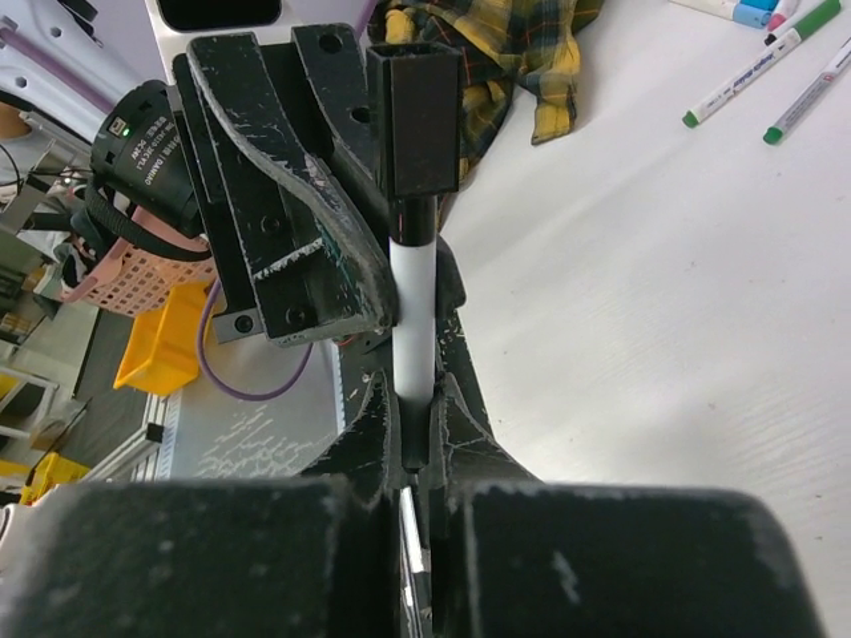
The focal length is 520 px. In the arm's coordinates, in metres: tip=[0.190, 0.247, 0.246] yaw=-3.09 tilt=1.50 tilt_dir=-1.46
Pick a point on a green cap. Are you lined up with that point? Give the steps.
Green cap: at (811, 25)
Spot straight below the gripper: (419, 379)
Error right in the image ≈ 0.188 m
Error up in the image ≈ 0.322 m
Image right, in the arm's axes = (cos(yaw), sin(yaw)) = (cos(-3.09), sin(-3.09)) = (-0.999, -0.052)
Image up, in the arm's axes = (-sin(yaw), cos(yaw)) = (0.052, -0.999)
Move = error right · image right + error up · image up = 0.188 · (-0.999, -0.052) + 0.322 · (0.052, -0.999) = (-0.171, -0.331) m
Goal = tip + move = (0.190, 0.247) + (-0.171, -0.331) = (0.019, -0.084) m
Length of the move = √((-0.171)² + (-0.331)²) = 0.373 m
Lined up (within 0.02 m)? 0.373 ≥ 0.02, so no
